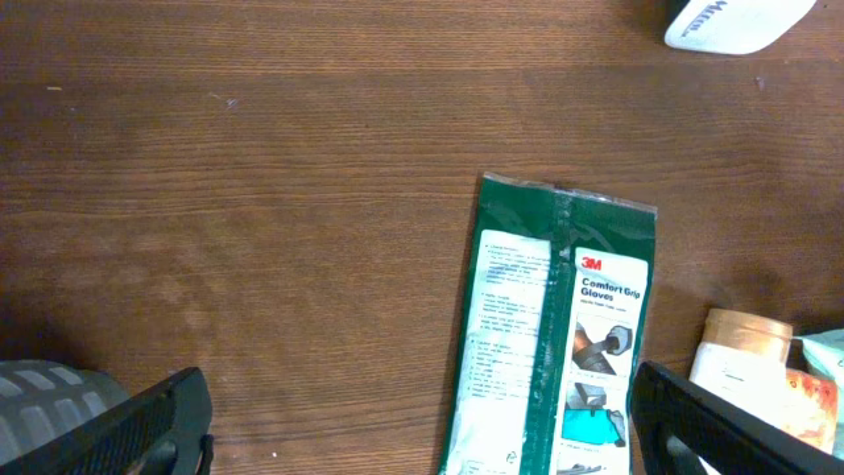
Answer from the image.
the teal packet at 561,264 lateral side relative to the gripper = right
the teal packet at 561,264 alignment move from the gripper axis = 4.0 inches right and 3.3 inches down
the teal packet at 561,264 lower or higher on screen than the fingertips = higher
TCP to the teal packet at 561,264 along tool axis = 8.0 inches
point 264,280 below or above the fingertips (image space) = above
